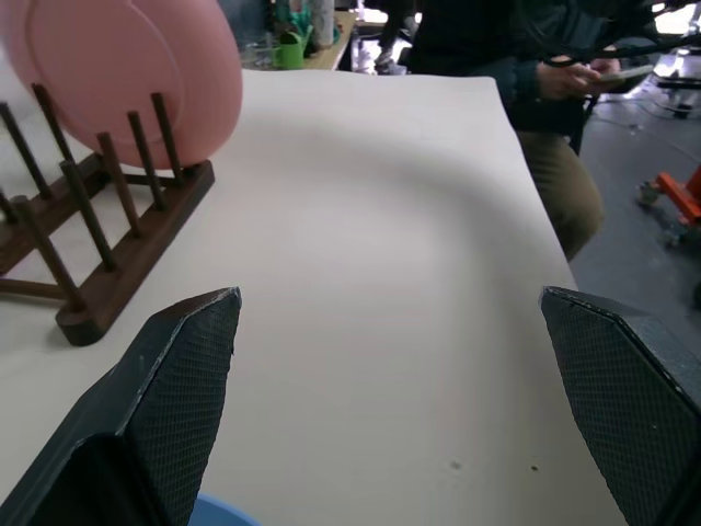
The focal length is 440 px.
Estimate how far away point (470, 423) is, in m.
0.224
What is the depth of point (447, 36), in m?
0.920
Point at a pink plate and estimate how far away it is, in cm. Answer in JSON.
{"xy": [101, 55], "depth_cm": 32.4}
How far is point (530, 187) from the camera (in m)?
0.414
